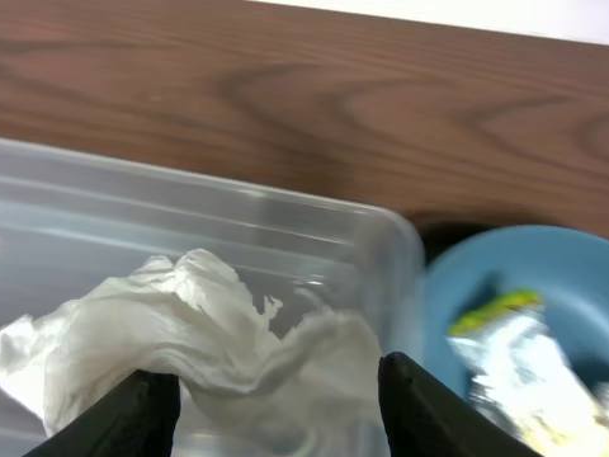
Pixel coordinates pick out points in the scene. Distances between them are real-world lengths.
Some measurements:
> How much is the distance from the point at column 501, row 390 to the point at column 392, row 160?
It comes to 169 millimetres.
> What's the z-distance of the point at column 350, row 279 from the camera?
It's 268 millimetres away.
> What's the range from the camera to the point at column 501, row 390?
Depth: 231 millimetres.
